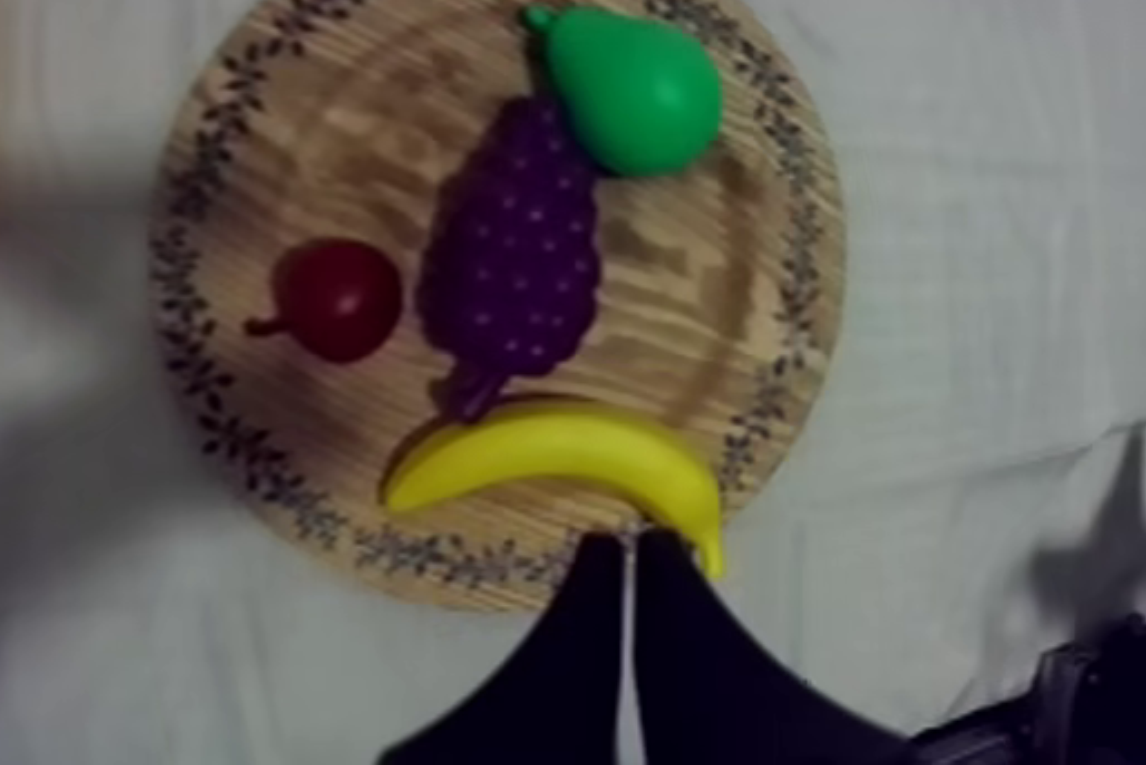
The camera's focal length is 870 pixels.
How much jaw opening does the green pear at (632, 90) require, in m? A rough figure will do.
0.06 m.
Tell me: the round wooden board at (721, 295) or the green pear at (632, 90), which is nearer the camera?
The green pear.
